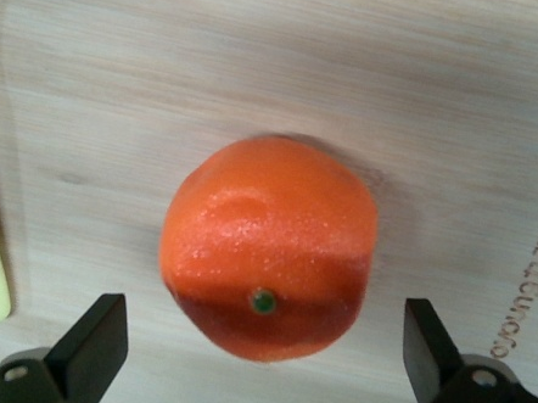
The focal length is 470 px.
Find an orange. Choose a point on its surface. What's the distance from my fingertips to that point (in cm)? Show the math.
Where the fingertips would meet: pixel (266, 323), depth ≈ 16.4 cm
Orange: pixel (269, 230), depth ≈ 14.1 cm
Ahead = object depth − fingertip depth = 14.1 − 16.4 = -2.3 cm
Right of the fingertips ≈ 0.2 cm
Down from the fingertips ≈ -3.7 cm
Distance = √(ahead² + right² + down²) = √((-2.3)² + 0.2² + (-3.7)²) = 4.4 cm
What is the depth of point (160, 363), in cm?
22.8
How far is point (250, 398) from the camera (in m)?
0.231
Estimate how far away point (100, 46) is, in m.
0.177
